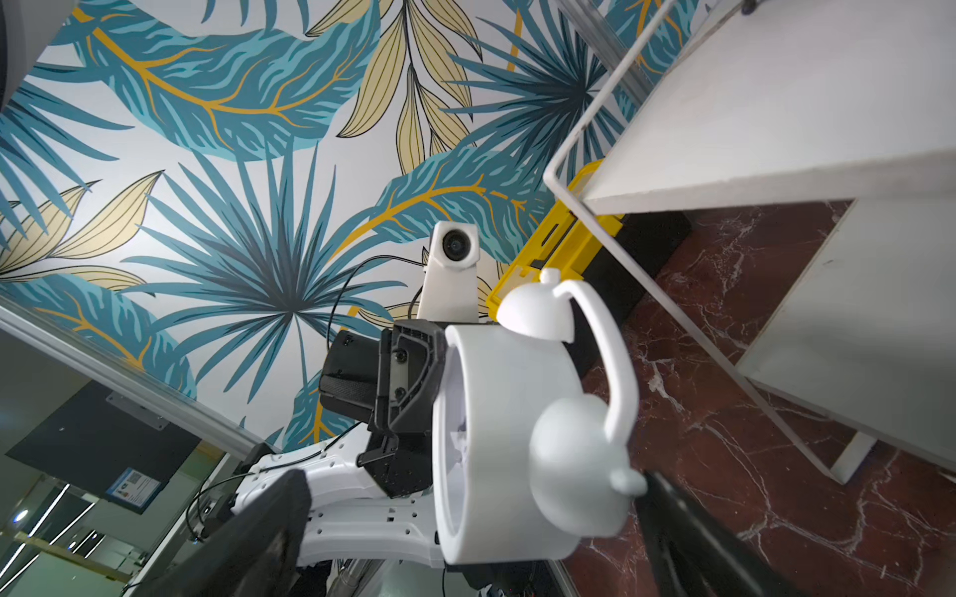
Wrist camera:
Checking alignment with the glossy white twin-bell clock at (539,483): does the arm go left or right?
right
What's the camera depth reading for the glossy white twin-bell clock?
100 mm
